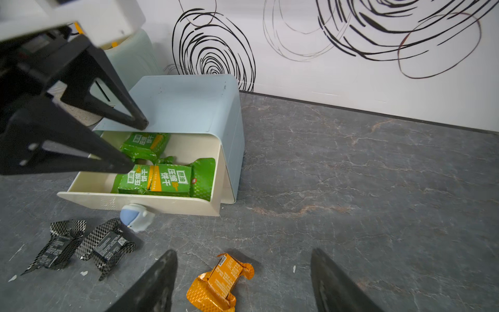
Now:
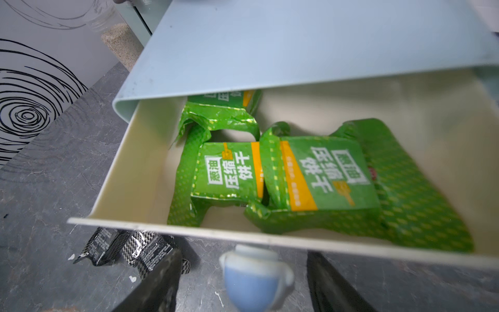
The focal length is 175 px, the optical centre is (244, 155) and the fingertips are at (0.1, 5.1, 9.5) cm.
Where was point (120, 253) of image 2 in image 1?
[71, 258]
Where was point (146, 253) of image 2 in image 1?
[99, 246]
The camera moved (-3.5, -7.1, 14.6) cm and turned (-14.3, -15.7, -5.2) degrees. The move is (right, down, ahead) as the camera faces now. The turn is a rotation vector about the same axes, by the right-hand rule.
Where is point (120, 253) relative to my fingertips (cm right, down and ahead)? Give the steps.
Same point in image 1: (71, 258)
Lens distortion: small
Corrected for the turn = (71, 258) rotated by (14.3, 15.7, 5.2) degrees = (152, 183)
Disparity in y = 183 - 253 = -70 px
Pixels from centre = 183 - 155 = 28 px
Depth = (focal length * move down - pixels from centre * move ahead) / disparity = (175 * (-7.1) - 28 * 14.6) / (-70) = (-1242.5 - 408.8) / (-70) = -1651.3 / (-70) = 23.6 cm
Right of the camera ≈ -16.7 cm
Down from the camera ≈ 12.4 cm
Offset = (right, down, depth) - fingertips = (-16.7, 12.4, 23.6) - (0.1, 5.1, 9.5) = (-16.8, 7.3, 14.1) cm
Between the fingers? no
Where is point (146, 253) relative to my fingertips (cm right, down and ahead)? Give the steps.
Same point in image 1: (99, 246)
Lens distortion: small
Corrected for the turn = (99, 246) rotated by (14.3, 15.7, 5.2) degrees = (169, 178)
Disparity in y = 178 - 253 = -75 px
Pixels from centre = 178 - 155 = 23 px
Depth = (focal length * move down - pixels from centre * move ahead) / disparity = (175 * (-7.1) - 23 * 14.6) / (-75) = (-1242.5 - 335.8) / (-75) = -1578.3 / (-75) = 21.0 cm
Right of the camera ≈ -11.7 cm
Down from the camera ≈ 11.0 cm
Offset = (right, down, depth) - fingertips = (-11.7, 11.0, 21.0) - (0.1, 5.1, 9.5) = (-11.8, 5.9, 11.5) cm
Between the fingers? no
